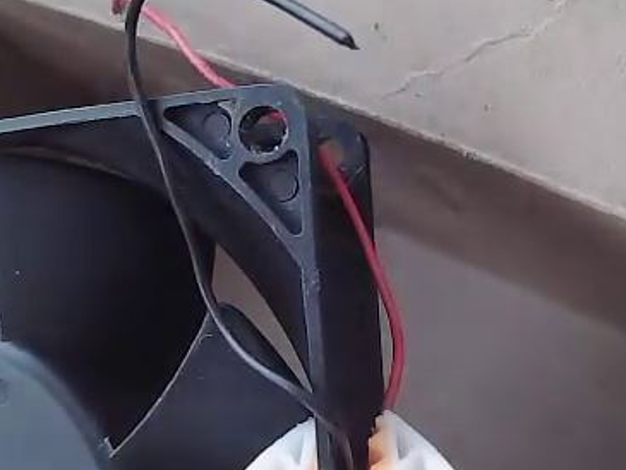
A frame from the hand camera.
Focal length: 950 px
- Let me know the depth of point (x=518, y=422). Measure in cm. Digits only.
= 19.0
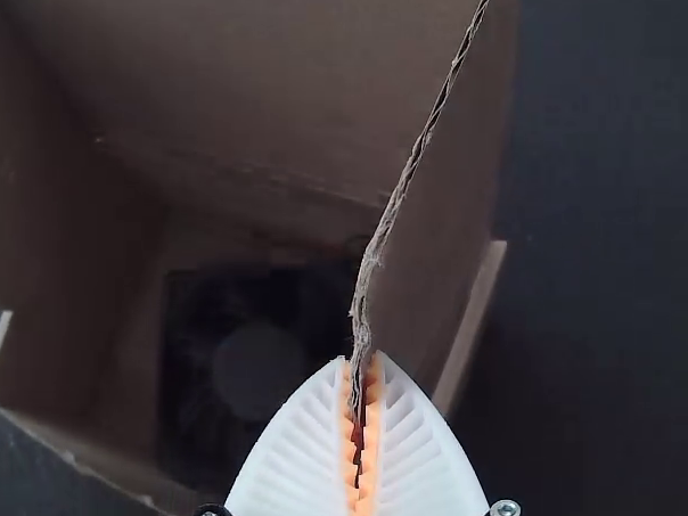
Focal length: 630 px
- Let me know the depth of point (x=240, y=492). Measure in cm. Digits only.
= 10.4
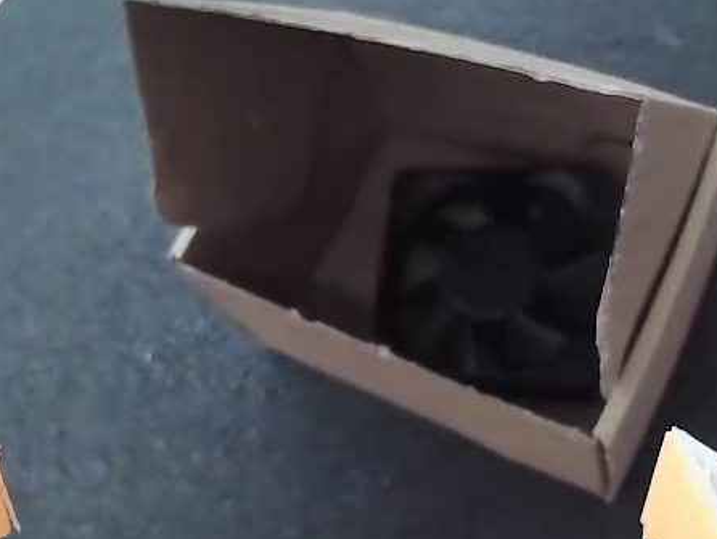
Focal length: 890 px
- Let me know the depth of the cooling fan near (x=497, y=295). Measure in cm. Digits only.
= 35.1
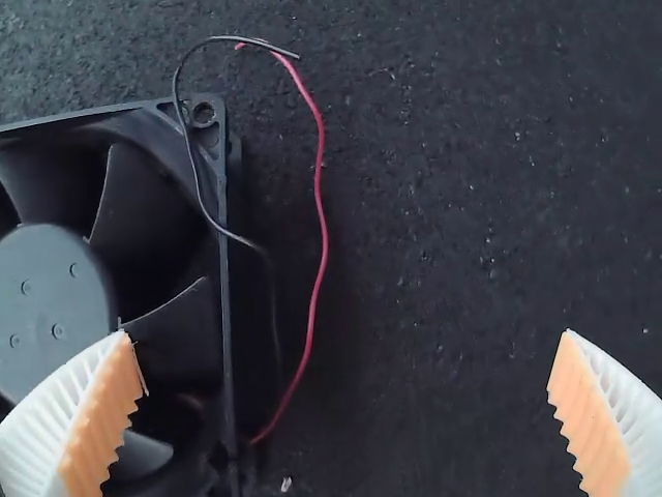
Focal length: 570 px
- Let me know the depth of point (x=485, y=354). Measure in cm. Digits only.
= 14.4
